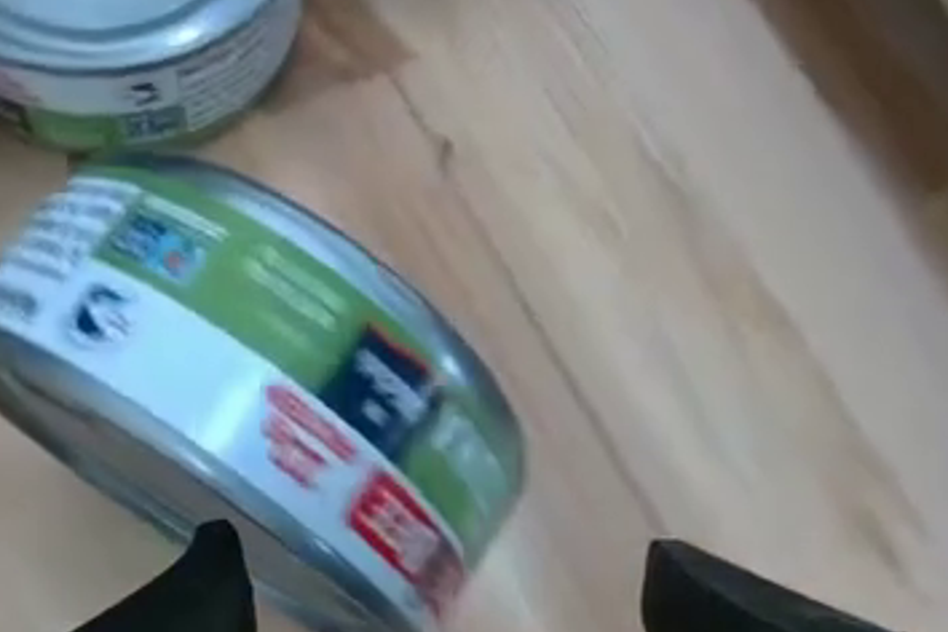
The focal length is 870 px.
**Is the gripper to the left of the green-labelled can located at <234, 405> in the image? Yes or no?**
No

